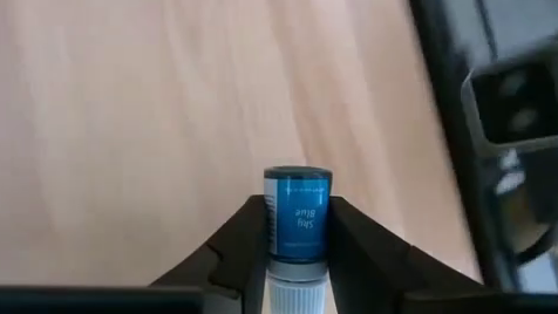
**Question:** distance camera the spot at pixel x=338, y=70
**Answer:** 180 mm

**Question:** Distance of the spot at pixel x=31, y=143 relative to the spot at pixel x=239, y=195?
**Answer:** 72 mm

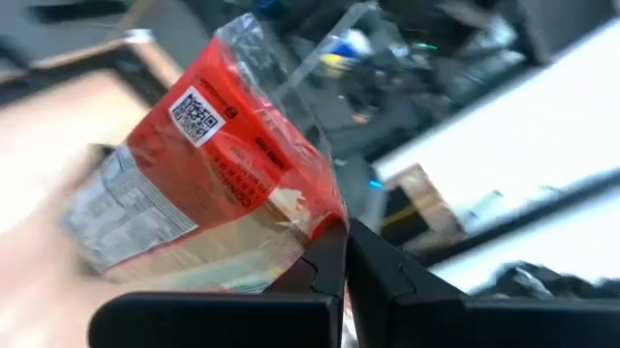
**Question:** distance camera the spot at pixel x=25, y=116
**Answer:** 367 mm

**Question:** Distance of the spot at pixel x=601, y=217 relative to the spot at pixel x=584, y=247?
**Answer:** 297 mm

